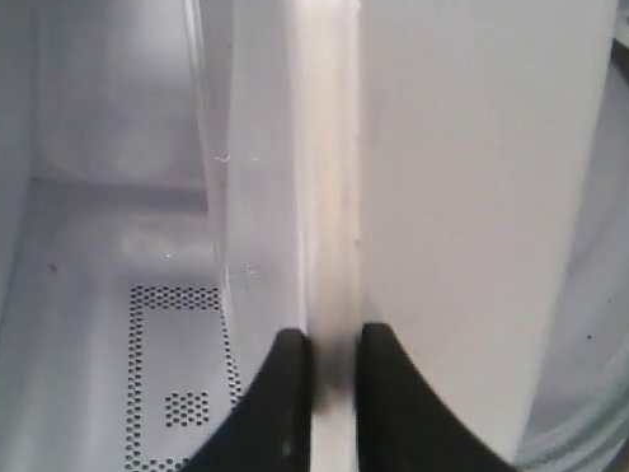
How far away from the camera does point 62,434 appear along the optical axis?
26.9cm

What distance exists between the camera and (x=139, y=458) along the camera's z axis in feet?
0.909

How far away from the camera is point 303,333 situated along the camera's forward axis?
113 millimetres

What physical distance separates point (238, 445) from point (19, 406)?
0.224m

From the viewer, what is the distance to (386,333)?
0.369 feet

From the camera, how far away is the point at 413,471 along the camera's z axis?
72 millimetres

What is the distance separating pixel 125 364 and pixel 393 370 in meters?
0.237

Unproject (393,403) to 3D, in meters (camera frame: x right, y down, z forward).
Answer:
(0.011, 0.023, 0.088)

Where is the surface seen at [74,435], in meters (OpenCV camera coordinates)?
(-0.100, 0.083, 0.271)

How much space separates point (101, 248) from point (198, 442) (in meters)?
0.124

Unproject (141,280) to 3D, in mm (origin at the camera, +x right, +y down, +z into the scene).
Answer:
(-94, 24, 347)

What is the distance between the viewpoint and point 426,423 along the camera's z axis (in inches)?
3.26

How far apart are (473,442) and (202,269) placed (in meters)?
0.300

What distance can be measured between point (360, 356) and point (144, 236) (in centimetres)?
28.3

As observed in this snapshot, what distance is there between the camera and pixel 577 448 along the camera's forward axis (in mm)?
178

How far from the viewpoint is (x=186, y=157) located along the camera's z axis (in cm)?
38.0

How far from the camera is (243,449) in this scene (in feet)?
0.253

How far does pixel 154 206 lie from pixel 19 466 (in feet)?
0.545
